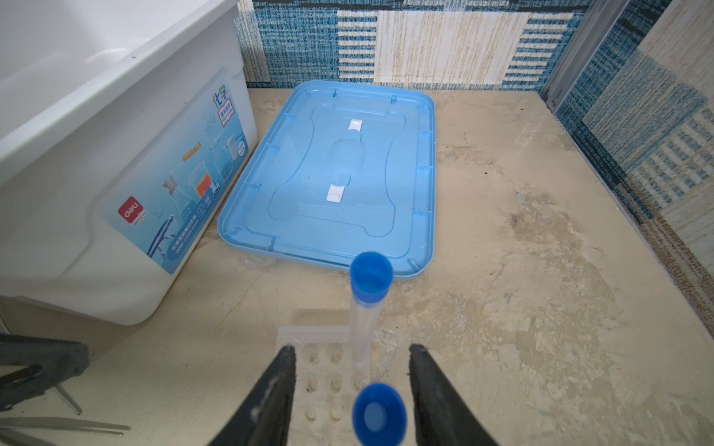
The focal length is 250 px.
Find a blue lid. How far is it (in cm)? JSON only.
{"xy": [333, 194], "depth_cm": 32.3}
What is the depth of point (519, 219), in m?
0.310
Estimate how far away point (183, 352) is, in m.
0.227
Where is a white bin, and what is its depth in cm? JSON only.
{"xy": [130, 135], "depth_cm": 18.1}
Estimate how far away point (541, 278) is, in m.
0.267
